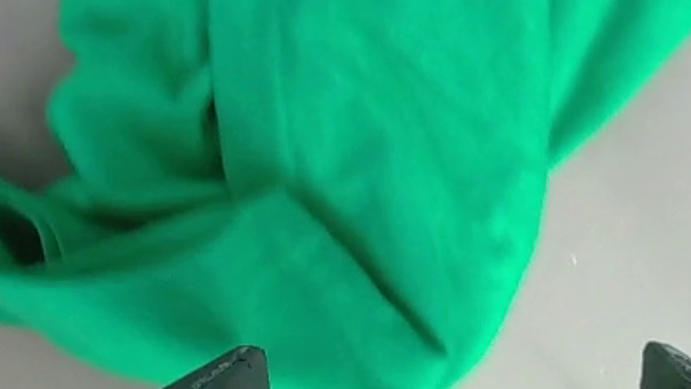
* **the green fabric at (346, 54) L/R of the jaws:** Left.
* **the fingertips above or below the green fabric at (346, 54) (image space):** Below.
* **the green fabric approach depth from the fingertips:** 4 inches.
